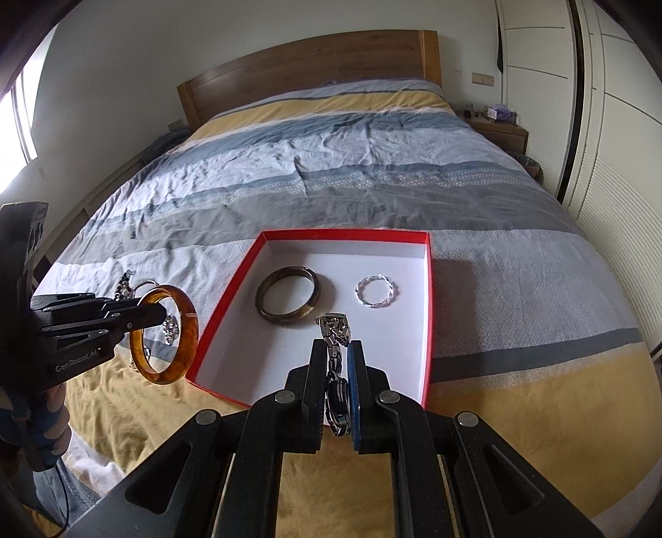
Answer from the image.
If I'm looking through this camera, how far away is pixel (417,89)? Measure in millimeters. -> 999mm
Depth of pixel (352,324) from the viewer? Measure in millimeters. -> 247mm
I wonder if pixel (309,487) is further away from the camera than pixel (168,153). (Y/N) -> N
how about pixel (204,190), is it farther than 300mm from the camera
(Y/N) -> Y
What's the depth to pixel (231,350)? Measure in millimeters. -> 245mm
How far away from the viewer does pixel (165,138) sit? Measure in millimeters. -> 1463mm
